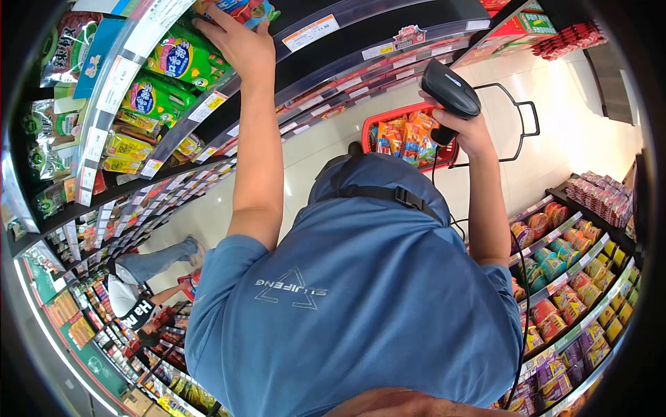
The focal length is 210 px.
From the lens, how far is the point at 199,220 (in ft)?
6.51

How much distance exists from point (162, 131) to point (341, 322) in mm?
550

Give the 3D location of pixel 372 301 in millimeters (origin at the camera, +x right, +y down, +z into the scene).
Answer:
(46, 96, 188)

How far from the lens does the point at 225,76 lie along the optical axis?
311 millimetres

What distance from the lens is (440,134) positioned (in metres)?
0.32

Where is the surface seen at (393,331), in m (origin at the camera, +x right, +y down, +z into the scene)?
(0.063, 0.118, 0.162)

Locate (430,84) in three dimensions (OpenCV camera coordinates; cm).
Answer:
(14.0, -15.6, 22.7)

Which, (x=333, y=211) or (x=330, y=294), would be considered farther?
(x=333, y=211)

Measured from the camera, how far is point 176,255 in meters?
1.47

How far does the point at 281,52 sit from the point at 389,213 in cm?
32.2

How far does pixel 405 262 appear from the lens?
0.23 meters

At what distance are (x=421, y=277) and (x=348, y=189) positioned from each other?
0.632ft

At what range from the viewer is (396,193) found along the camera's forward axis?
12.76 inches

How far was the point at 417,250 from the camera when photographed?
250 mm

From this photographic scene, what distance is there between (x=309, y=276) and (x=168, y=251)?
1.73m

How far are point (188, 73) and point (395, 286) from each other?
440mm

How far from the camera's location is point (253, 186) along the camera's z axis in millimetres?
314

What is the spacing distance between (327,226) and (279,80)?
52.0cm

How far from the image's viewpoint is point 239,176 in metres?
0.32
